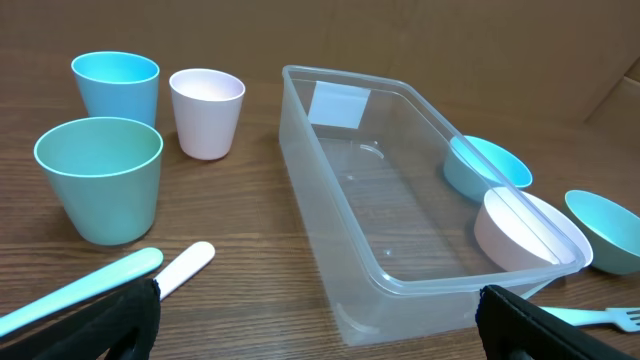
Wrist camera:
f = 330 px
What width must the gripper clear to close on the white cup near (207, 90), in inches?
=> Around 2.5 inches
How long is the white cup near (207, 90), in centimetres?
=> Around 10.2 centimetres
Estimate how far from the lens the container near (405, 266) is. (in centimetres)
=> Around 32.7 centimetres
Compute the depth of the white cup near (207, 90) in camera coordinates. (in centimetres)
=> Around 37.3 centimetres
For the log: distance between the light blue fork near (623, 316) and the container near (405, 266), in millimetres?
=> Around 241 millimetres
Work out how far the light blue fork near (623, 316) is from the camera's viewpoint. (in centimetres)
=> Around 34.0 centimetres
